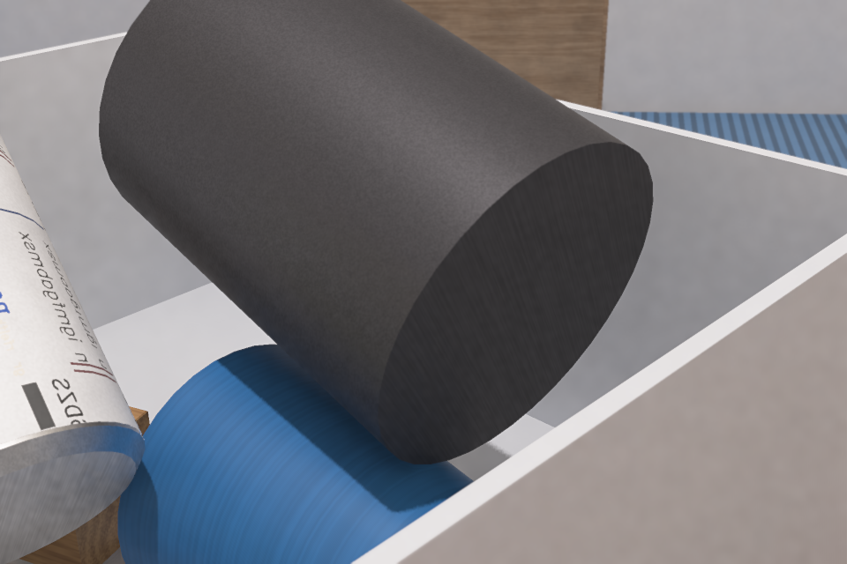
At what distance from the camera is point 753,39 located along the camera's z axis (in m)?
3.429

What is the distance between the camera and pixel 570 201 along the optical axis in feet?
0.787

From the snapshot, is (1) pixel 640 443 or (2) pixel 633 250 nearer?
(1) pixel 640 443

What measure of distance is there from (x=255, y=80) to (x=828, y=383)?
0.496 ft

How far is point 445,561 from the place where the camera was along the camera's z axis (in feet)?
0.544

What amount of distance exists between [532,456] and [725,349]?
5.7cm

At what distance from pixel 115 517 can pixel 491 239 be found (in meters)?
0.172

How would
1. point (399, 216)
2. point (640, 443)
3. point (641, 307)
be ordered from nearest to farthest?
point (640, 443) < point (399, 216) < point (641, 307)

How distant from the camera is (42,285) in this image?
256 mm

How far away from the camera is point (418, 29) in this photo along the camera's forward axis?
260 mm

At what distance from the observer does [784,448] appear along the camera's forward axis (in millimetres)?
258

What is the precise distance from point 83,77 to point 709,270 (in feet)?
0.810

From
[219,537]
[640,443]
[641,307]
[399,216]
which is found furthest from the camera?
[641,307]

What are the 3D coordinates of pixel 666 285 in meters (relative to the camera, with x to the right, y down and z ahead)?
(0.075, 0.001, 0.345)

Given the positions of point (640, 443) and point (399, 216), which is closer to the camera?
point (640, 443)

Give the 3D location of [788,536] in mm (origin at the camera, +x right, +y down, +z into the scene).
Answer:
(90, 63, 279)

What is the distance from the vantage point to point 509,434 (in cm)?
39.6

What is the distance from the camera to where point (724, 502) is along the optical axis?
241 mm

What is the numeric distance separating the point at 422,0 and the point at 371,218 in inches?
70.63

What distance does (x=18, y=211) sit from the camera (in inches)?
10.51

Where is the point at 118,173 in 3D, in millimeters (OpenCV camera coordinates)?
(-77, -28, 285)

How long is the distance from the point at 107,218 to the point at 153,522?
0.211 meters

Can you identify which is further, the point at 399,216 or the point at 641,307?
the point at 641,307
